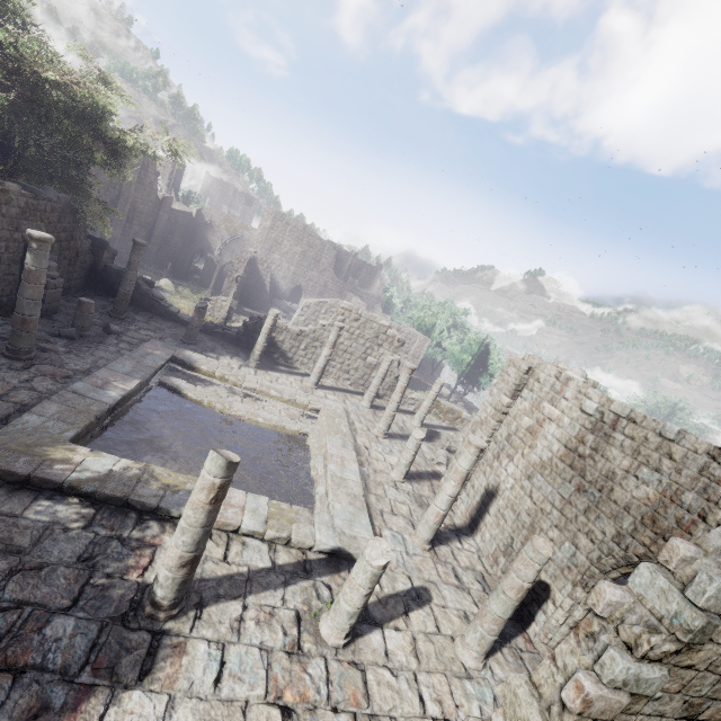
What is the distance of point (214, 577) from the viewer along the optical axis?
750 cm

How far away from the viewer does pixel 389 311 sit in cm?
5981

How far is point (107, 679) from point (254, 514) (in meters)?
4.05

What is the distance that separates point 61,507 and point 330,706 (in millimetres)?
6551

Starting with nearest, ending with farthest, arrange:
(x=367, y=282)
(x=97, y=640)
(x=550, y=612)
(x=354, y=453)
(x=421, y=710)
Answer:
(x=97, y=640) < (x=421, y=710) < (x=550, y=612) < (x=354, y=453) < (x=367, y=282)

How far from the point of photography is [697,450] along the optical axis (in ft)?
27.2

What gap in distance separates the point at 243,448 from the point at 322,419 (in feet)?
15.0

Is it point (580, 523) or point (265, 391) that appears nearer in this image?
point (580, 523)

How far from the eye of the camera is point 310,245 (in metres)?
50.8

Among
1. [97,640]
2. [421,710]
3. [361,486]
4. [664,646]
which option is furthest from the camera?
[361,486]

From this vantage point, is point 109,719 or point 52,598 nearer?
point 109,719

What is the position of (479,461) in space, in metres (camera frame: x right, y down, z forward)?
(4.88, 4.14, 14.80)

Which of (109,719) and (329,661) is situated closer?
(109,719)

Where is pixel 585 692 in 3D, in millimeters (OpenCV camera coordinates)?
(2461, 3633, 3947)

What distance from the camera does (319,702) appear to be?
6.29m

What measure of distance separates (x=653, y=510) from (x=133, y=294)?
23788 mm

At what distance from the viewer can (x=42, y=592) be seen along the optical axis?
234 inches

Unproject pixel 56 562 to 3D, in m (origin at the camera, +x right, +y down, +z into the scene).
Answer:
(-5.44, 3.63, 6.46)

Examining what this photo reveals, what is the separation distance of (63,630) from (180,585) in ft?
5.44

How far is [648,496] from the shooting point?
29.0 ft

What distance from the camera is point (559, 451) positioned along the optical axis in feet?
38.0

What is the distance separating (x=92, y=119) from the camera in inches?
534

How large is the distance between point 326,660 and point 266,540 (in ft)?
9.46
